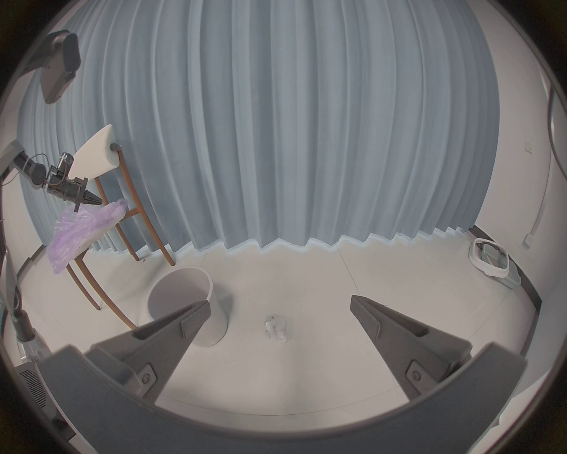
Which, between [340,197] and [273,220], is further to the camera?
[273,220]

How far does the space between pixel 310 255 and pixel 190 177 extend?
738 millimetres

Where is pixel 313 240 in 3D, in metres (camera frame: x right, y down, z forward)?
(0.191, 0.072, 0.915)

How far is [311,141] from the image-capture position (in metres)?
0.560

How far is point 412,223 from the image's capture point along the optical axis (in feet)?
2.493

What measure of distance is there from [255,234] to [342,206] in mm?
488

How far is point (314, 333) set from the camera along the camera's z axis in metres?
0.482

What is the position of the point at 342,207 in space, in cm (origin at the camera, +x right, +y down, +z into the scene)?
(29.5, -10.4, 71.6)

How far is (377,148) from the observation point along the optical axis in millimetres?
572

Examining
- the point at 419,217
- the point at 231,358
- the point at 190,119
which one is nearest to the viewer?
the point at 231,358

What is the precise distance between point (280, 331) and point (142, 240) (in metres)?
1.031

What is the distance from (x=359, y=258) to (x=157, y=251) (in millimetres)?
1281

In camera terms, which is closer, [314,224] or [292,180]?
[292,180]

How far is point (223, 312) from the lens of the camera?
0.534 m

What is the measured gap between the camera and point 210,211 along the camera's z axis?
810 mm

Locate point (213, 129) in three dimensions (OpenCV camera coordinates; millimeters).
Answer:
(-286, -407, 533)

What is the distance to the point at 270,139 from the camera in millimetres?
593

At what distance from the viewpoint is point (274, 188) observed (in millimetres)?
727

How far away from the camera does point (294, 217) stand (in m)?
0.775

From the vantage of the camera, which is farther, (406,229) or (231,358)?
(406,229)

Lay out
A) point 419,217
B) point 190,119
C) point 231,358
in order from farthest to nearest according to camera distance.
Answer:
point 419,217, point 190,119, point 231,358

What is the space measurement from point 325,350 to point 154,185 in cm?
105.3

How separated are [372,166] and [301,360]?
2.766 feet
